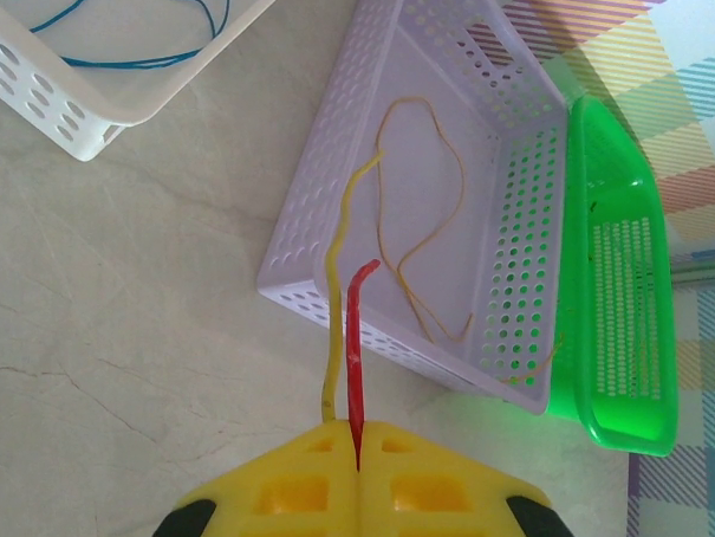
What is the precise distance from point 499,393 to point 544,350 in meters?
0.084

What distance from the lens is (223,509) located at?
0.201 ft

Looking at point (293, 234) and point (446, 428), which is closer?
point (293, 234)

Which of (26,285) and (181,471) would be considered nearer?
(26,285)

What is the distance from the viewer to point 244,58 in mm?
329

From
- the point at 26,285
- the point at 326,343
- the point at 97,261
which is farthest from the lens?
the point at 326,343

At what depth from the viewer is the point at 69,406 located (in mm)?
228

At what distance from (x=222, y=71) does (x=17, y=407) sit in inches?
9.23

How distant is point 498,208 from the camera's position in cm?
50.6

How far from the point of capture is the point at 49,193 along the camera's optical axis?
0.775 feet

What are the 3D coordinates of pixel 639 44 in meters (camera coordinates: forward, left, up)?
(0.498, -0.305, 0.241)

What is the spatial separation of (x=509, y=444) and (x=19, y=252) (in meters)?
0.455

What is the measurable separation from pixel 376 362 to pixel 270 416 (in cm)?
10.3

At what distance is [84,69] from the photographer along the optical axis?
25.5cm

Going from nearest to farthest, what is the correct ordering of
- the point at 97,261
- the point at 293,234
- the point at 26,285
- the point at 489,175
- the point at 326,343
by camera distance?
the point at 26,285 → the point at 97,261 → the point at 293,234 → the point at 326,343 → the point at 489,175

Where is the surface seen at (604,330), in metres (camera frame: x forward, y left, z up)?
(0.623, -0.333, -0.084)

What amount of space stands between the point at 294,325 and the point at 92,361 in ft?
0.419

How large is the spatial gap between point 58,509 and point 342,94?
301 millimetres

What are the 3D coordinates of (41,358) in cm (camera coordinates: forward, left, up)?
(22.4, 15.4, -4.4)

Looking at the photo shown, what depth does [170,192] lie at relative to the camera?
279 millimetres

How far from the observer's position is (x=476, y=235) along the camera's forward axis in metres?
0.490

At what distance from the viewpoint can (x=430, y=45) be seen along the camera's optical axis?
0.465 m

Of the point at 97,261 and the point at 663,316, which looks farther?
the point at 663,316
